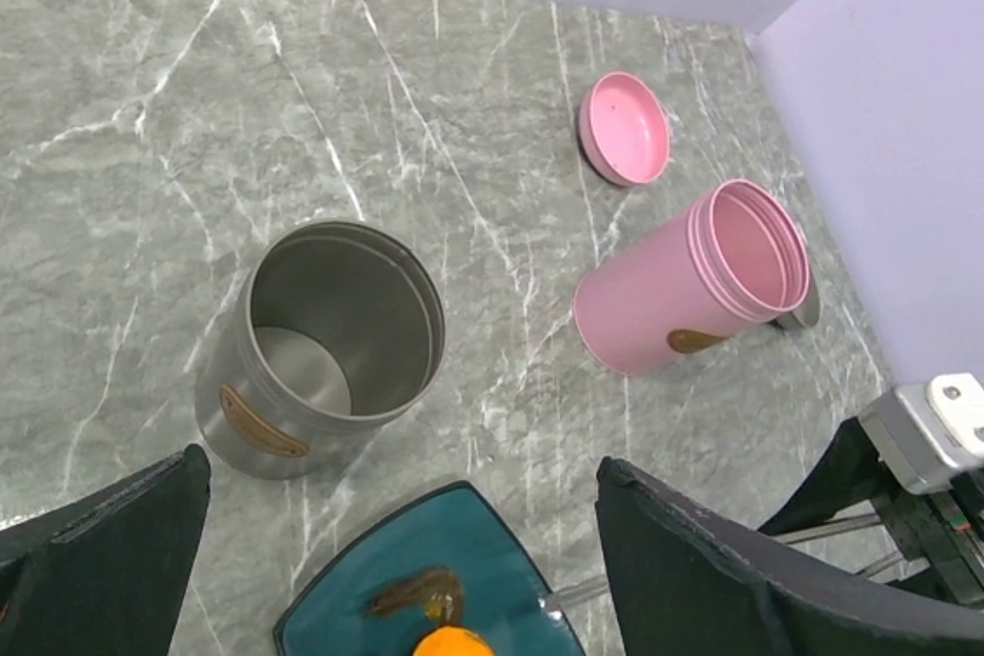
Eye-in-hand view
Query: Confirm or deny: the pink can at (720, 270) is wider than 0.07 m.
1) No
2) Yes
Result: 2
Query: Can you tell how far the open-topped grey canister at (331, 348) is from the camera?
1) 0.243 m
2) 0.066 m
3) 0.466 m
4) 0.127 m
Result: 3
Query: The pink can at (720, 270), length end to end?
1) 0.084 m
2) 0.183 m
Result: 2
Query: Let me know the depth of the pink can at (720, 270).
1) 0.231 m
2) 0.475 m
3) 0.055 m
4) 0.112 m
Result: 2
